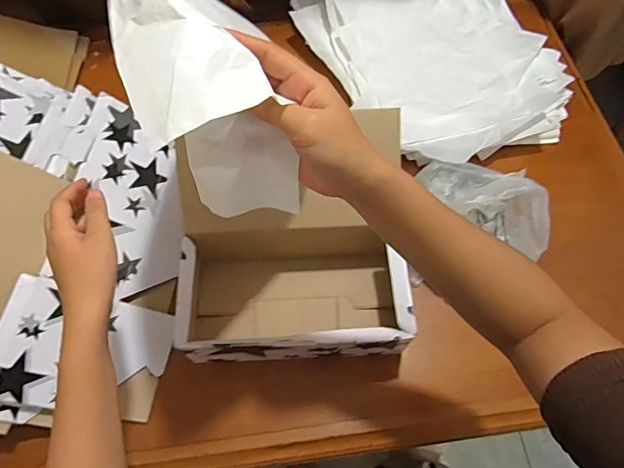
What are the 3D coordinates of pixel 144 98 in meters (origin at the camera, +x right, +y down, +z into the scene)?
(-0.100, -0.081, 0.266)

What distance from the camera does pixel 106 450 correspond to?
1.139 ft

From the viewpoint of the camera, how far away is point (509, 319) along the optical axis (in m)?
0.353

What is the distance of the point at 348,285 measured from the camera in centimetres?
64.6

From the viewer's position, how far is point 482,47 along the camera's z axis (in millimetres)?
781

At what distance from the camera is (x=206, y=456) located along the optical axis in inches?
21.85

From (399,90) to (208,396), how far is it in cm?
57.4

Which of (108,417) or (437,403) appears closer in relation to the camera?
(108,417)

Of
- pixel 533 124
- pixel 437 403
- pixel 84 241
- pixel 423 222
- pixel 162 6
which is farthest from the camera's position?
pixel 533 124

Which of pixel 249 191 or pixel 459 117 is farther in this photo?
pixel 459 117

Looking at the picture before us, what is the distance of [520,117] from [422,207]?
0.472 m

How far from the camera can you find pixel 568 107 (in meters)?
0.766

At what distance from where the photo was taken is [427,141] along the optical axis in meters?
0.714

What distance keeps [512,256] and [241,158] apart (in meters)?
0.218

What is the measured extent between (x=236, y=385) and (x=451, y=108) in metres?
0.553

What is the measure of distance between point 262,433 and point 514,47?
28.96 inches

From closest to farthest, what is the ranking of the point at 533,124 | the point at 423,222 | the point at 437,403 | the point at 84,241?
1. the point at 423,222
2. the point at 84,241
3. the point at 437,403
4. the point at 533,124

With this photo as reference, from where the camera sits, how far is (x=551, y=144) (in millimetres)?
758

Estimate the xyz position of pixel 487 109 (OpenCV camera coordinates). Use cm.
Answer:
(28.4, -20.3, 73.7)

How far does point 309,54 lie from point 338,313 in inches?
18.32

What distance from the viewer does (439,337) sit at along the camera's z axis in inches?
23.95

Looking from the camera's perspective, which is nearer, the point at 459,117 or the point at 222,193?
the point at 222,193

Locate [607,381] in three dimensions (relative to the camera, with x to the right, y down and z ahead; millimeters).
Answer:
(184, 92, 285)
